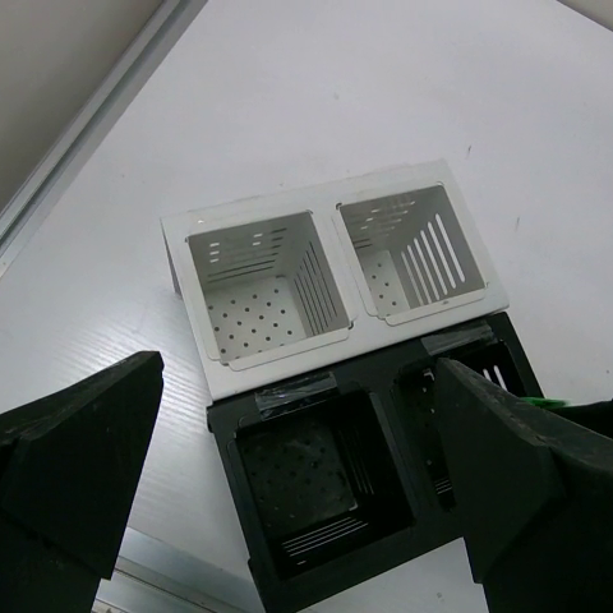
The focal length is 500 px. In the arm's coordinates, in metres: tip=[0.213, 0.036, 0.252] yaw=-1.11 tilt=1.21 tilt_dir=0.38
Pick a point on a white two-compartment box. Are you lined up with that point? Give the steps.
White two-compartment box: at (296, 281)
Spot straight below the gripper: (255, 413)
Error right in the picture ≈ 0.034 m
Error up in the picture ≈ 0.106 m
Picture right, in the arm's axes = (cos(yaw), sin(yaw)) = (cos(-1.11), sin(-1.11)) = (0.445, -0.896)
Picture up, in the arm's axes = (-sin(yaw), cos(yaw)) = (0.896, 0.445)
Move = error right × picture right + error up × picture up = 0.034 × (0.445, -0.896) + 0.106 × (0.896, 0.445) = (0.110, 0.017) m
Goal = tip + move = (0.213, 0.036) + (0.110, 0.017) = (0.323, 0.053) m
Distance to move = √(0.110² + 0.017²) = 0.111 m
Lined up (within 0.02 m)? 0.111 ≥ 0.02, so no
